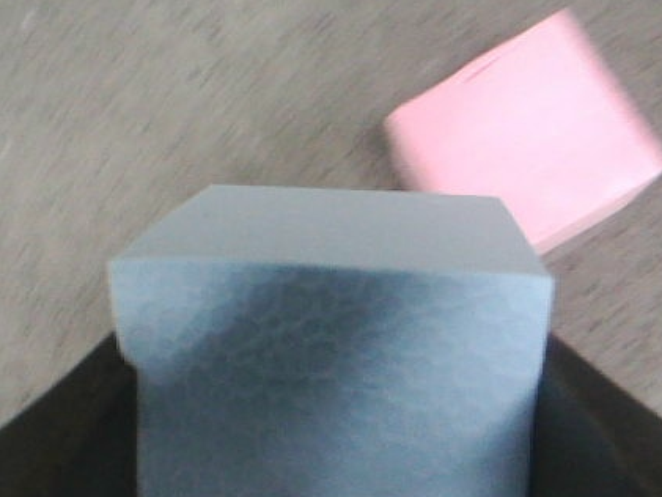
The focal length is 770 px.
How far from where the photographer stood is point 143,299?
0.321 feet

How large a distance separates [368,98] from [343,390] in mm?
224

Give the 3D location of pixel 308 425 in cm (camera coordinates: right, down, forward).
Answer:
(-0.3, 2.3, 10.2)

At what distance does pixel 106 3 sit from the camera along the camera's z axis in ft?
1.106

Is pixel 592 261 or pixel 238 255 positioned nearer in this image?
pixel 238 255

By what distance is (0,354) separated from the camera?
1.046ft

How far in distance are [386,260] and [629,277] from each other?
0.211 meters

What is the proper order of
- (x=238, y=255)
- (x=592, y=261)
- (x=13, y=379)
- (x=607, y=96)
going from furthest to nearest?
1. (x=13, y=379)
2. (x=592, y=261)
3. (x=607, y=96)
4. (x=238, y=255)

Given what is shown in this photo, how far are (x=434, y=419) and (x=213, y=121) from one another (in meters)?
0.239

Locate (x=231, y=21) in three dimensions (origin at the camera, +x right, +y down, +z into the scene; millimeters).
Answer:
(-42, -97, 325)

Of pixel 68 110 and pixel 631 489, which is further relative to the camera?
pixel 68 110

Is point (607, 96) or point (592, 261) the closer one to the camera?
point (607, 96)

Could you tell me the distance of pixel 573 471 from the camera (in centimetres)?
9.0

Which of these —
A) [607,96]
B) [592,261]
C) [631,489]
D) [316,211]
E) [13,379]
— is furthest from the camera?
[13,379]

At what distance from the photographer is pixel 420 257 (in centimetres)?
10.2

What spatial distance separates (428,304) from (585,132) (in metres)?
0.158

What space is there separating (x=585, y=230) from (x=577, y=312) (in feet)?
0.100

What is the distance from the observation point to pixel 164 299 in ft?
0.320

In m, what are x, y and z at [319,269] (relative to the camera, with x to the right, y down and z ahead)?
(-0.001, 0.003, 0.096)

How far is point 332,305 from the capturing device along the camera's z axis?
0.319ft

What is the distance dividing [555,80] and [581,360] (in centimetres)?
15.4

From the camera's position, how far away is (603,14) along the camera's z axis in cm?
30.0

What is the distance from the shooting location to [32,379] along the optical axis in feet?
1.034
